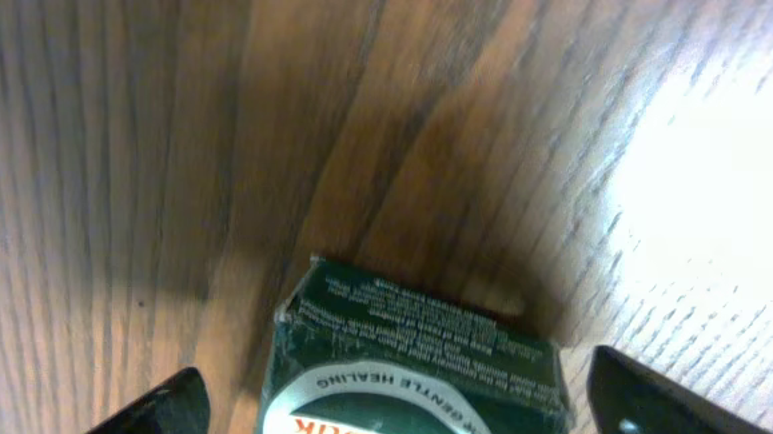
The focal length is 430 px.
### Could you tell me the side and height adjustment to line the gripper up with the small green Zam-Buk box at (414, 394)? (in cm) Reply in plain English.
Just 0.6 cm right and 0.7 cm up.

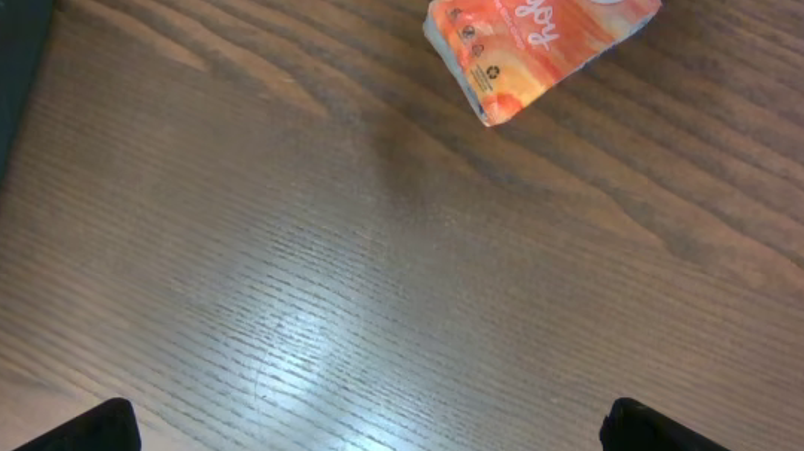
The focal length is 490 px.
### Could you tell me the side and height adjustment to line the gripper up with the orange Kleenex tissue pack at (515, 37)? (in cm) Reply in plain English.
Just 5.6 cm right and 6.7 cm up.

